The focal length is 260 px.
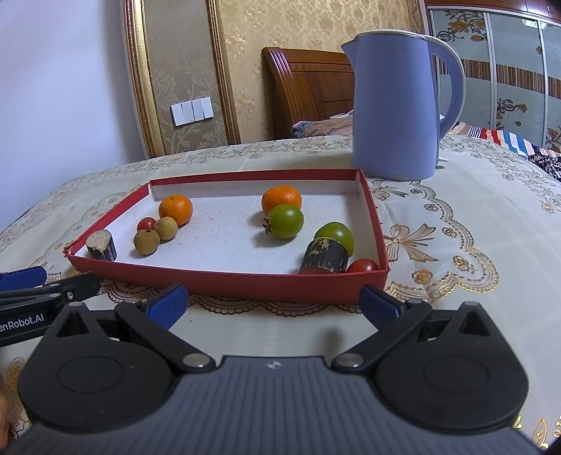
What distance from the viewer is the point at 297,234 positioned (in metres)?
0.27

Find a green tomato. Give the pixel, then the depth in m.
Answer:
[285,221], 0.247 m

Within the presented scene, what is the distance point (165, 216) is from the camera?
29.8cm

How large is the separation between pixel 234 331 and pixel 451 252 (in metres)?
0.21

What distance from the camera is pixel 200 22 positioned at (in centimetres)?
83.1

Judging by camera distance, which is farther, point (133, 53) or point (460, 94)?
point (133, 53)

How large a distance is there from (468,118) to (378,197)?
11.475ft

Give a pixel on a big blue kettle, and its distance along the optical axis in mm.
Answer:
(396,105), 324 mm

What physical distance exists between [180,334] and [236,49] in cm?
123.6

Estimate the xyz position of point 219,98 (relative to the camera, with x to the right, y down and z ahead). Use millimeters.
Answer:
(-237, -540, 1027)

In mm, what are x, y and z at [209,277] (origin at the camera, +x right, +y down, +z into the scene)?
(-48, 40, 185)

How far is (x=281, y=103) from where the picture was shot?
1191 mm

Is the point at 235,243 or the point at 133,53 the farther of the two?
the point at 133,53

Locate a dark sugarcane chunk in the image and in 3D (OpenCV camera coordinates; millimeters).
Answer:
(326, 257), at (37, 25, 182)

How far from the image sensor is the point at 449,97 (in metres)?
2.60

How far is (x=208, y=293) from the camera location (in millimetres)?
202

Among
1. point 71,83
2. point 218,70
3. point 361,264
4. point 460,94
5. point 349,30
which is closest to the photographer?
point 361,264

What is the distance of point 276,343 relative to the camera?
162 millimetres

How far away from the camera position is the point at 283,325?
17.5cm

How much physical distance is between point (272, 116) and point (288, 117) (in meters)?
0.12

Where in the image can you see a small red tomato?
(363, 266)
